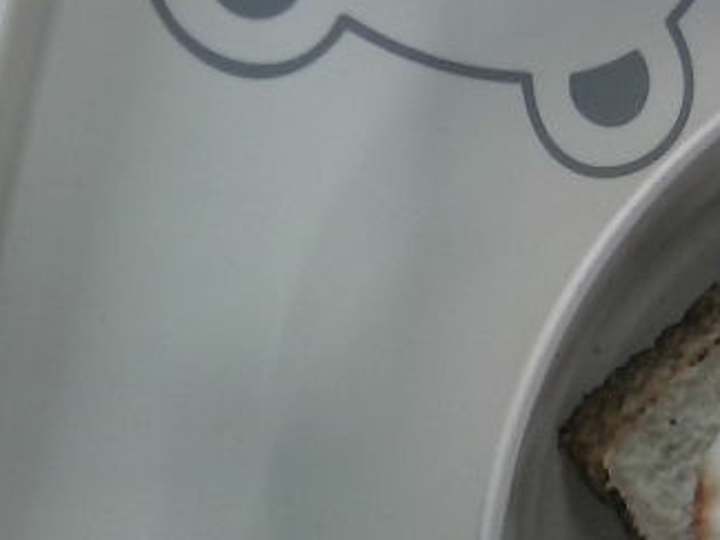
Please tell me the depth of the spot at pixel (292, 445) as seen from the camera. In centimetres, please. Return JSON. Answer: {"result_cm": 18.6}
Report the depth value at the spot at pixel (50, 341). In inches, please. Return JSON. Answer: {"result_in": 6.8}
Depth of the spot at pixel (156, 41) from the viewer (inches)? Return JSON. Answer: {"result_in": 6.8}
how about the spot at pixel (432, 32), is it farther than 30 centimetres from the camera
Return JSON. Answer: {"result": false}
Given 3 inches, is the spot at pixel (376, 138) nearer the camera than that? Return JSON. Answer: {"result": false}
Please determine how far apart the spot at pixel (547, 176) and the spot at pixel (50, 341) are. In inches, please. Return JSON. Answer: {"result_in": 3.7}
